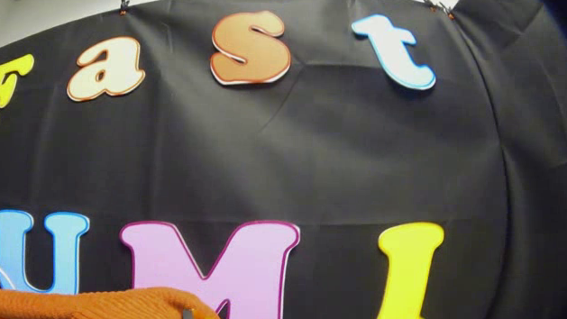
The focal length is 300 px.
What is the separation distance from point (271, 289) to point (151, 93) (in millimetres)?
550

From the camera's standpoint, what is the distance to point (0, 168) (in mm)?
486

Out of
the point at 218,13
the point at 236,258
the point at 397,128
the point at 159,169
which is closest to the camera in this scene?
the point at 236,258

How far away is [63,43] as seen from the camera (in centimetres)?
64.2

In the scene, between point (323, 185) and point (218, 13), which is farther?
point (218, 13)

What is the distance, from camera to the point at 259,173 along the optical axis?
0.557 m

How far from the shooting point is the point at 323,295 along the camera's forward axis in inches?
18.80

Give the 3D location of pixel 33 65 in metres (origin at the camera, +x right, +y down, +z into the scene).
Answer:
(-0.743, -0.374, 0.602)

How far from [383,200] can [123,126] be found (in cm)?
59.6

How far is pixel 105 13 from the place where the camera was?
0.709 metres

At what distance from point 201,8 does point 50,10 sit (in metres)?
1.343

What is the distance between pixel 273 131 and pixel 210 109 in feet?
0.483

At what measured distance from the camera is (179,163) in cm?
55.1

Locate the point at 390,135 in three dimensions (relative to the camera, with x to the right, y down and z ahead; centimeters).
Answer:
(24.8, -6.0, 61.3)

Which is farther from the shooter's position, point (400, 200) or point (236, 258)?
point (400, 200)

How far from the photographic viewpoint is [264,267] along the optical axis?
48.3 cm

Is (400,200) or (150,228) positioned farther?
(400,200)

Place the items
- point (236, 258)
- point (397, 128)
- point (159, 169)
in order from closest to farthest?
point (236, 258) → point (159, 169) → point (397, 128)

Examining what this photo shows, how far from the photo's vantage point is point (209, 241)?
49.5 centimetres

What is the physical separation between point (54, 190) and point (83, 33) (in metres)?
0.591

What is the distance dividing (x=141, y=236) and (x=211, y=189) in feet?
0.566

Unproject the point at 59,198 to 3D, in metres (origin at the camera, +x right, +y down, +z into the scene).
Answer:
(-0.499, 0.101, 0.494)

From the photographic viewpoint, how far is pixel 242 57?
0.655 meters
